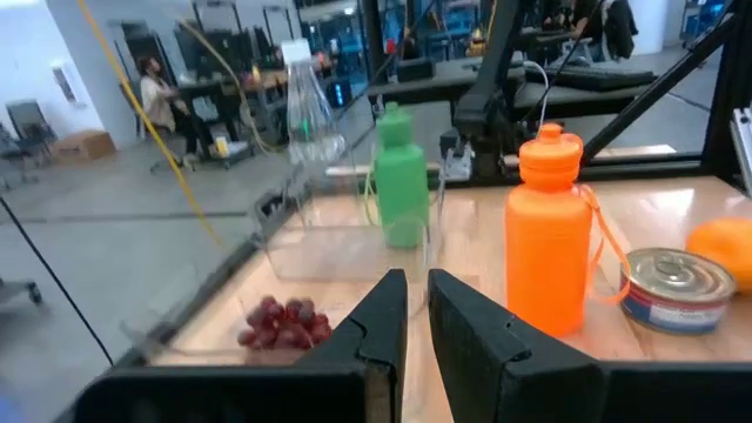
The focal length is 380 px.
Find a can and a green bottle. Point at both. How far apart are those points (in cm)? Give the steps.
Can: at (683, 288), depth ≈ 33.4 cm
Green bottle: at (401, 176), depth ≈ 49.6 cm
Difference across the image ≈ 26.7 cm
Depth difference = 49.6 - 33.4 = 16.2 cm
Distance = sqrt(difference across the image^2 + depth difference^2) = sqrt(26.7^2 + 16.2^2) = 31.2 cm
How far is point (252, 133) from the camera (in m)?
4.541
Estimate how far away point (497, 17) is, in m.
0.667
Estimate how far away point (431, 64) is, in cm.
112.4
